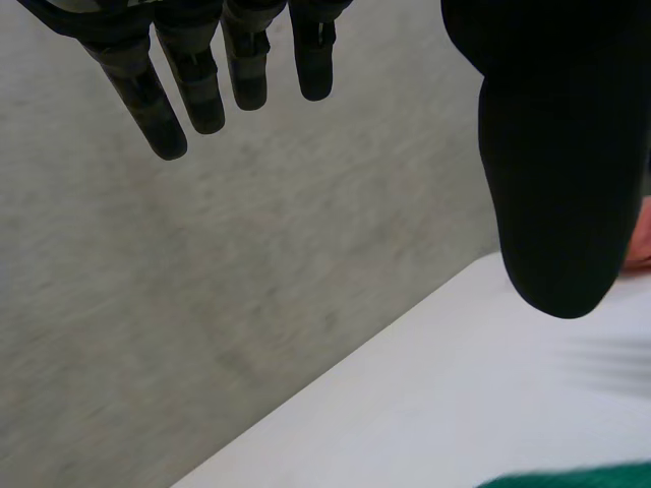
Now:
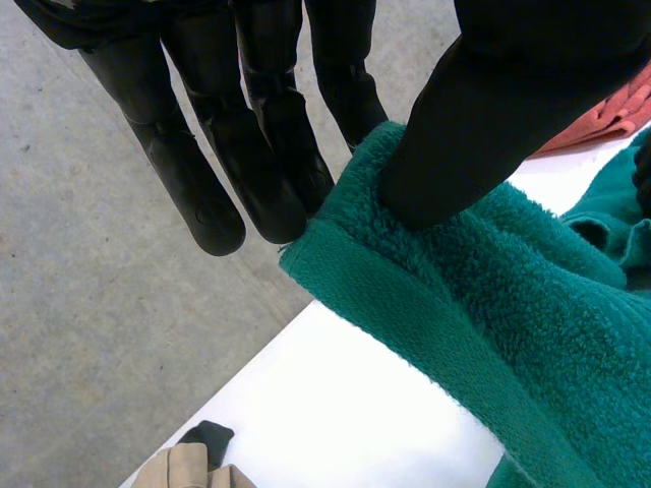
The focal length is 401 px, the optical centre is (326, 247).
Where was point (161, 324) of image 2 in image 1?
[83, 407]
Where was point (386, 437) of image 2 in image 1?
out of view
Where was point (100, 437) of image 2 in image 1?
out of view
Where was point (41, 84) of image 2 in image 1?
[25, 98]
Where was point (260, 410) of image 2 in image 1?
out of view
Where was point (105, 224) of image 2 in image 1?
[50, 266]
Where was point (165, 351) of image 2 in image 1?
[78, 445]
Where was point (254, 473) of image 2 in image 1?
out of view
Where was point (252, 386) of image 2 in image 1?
out of view
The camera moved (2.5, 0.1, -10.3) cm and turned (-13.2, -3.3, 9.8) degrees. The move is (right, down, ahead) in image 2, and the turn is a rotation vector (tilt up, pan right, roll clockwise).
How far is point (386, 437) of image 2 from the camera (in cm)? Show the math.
In image 1: out of view, so can't triangulate
Estimated depth ≈ 37.5 cm
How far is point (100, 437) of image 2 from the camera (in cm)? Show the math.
In image 1: out of view, so can't triangulate
Estimated depth ≈ 62.6 cm
